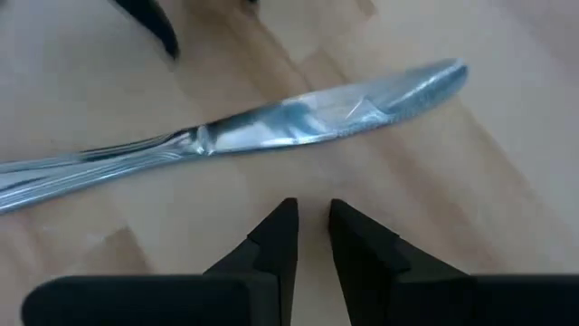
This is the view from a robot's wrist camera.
The z-distance from the camera to the point at (347, 201) is 11.0 cm.
From the point at (550, 46) to the point at (70, 52) it is 19.4 cm.
The point at (540, 94) has a depth from the camera of 11.6 cm.
The point at (249, 203) appears at a camera distance of 10.9 cm.
Relative to the camera, the point at (363, 89) sits at a depth of 11.2 cm.
Judging by eye, the point at (70, 52) is 11.6 cm from the camera.
The range from the camera to the point at (210, 115) is 11.2 cm.
